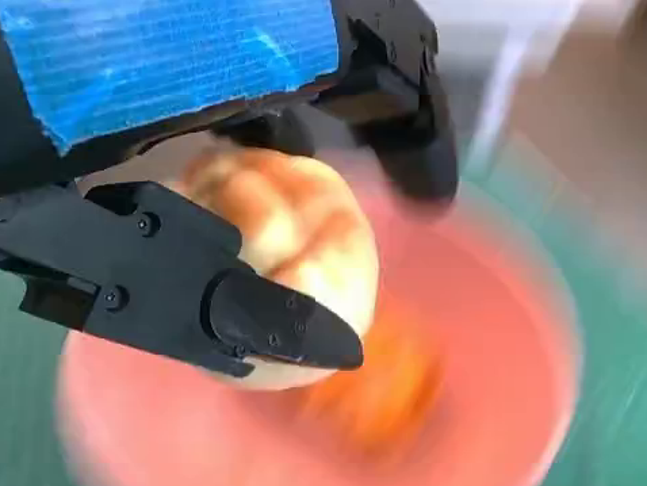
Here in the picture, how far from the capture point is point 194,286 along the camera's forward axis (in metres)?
0.091

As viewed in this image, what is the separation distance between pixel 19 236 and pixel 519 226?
1.266 feet

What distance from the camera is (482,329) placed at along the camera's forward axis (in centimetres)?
23.9

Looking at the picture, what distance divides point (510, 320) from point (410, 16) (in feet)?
0.478

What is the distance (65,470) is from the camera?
0.261 m

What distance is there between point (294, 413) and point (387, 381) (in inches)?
1.78

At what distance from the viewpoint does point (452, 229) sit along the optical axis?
0.254 meters

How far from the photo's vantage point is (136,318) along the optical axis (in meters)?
0.083

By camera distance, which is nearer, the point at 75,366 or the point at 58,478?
the point at 75,366

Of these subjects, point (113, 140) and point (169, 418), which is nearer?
point (113, 140)

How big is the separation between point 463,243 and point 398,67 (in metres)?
0.141

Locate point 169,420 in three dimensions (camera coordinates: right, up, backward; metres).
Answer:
(-0.057, -0.066, -0.203)

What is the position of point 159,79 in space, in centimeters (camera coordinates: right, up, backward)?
(-1.9, 1.9, -6.2)

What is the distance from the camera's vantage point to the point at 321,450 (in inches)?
9.11

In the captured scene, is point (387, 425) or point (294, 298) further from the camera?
point (387, 425)

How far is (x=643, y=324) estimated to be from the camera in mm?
334

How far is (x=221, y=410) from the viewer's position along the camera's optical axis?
229 millimetres

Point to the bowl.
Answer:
[463, 440]

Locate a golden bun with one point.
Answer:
[293, 237]
